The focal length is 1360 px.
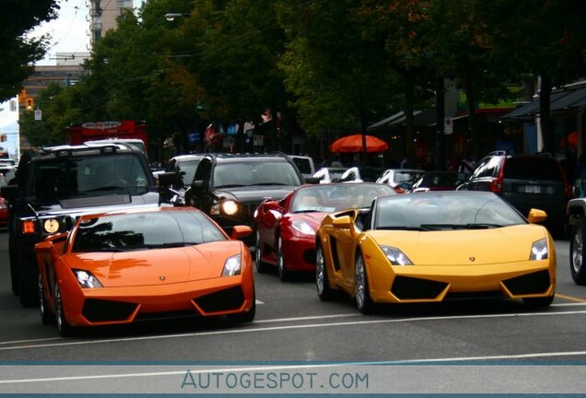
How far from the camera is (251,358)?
33.9ft

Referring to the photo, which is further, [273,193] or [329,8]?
[329,8]

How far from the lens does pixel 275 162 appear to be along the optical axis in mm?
25047

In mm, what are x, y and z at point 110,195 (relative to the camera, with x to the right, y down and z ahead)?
(-2369, -42, 17641)

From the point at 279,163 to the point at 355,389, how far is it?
16.4 m

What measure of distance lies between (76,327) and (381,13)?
31304 millimetres

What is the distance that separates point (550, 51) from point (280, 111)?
123 feet

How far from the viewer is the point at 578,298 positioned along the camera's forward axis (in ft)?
47.2

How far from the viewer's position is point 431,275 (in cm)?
1251

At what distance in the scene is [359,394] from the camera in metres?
8.53

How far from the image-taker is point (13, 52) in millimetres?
48750

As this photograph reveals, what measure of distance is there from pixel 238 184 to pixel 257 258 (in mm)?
4519

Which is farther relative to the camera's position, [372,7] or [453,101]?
[453,101]

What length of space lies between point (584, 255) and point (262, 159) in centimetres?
1011

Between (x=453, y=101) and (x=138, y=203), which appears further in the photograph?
(x=453, y=101)

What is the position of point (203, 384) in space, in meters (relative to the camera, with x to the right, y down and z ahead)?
(-0.60, 1.25, 9.17)

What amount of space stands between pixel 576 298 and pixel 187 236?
13.8ft

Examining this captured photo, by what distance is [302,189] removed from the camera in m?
19.2

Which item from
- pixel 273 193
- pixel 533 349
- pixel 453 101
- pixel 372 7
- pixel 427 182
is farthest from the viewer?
pixel 453 101

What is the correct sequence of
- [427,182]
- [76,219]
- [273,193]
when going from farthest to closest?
[427,182] → [273,193] → [76,219]

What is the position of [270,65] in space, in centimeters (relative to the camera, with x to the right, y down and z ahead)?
(-106, -627, 6419)

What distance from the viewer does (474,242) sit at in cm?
1290

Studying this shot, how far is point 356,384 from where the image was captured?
29.2 ft
